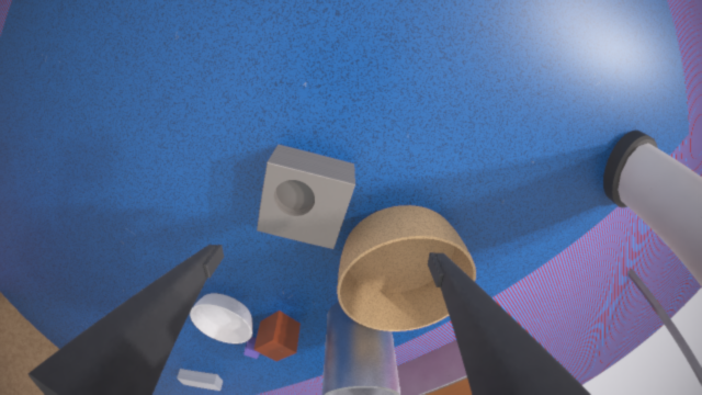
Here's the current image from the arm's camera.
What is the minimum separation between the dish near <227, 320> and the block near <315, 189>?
Approximately 13.8 cm
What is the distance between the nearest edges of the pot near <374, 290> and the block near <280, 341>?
Approximately 9.9 cm
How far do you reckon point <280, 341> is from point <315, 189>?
Approximately 19.6 cm
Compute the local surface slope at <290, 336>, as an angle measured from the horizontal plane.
Approximately 90°
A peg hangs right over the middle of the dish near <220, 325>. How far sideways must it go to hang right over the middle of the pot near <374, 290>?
Approximately 23.0 cm
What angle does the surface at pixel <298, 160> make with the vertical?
Approximately 0°
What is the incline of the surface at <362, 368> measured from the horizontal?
Approximately 89°
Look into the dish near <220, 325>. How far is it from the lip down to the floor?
Approximately 1.8 cm
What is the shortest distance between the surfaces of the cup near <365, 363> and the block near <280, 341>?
Approximately 3.6 cm
